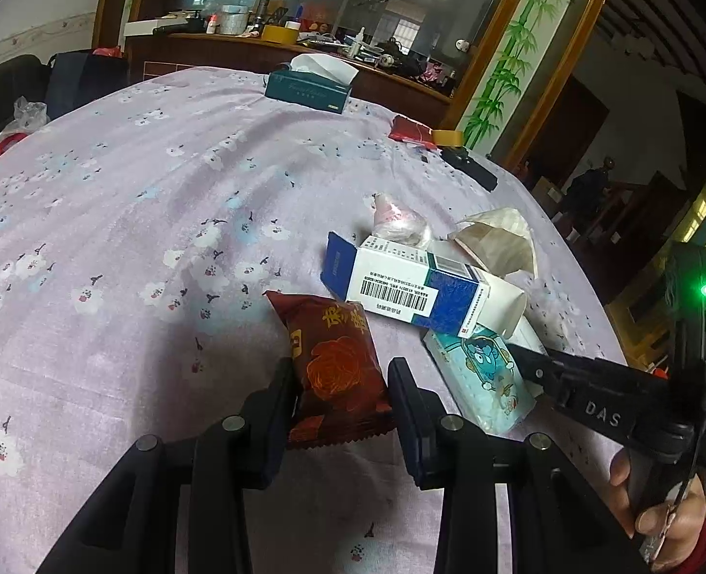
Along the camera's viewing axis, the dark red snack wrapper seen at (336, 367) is 11 cm out.
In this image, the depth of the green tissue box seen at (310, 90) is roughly 43 cm.
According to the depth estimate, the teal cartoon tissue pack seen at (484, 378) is 15 cm from the camera.
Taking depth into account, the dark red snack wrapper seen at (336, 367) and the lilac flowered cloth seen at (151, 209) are 17 cm apart.
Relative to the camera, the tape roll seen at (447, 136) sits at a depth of 52 cm.
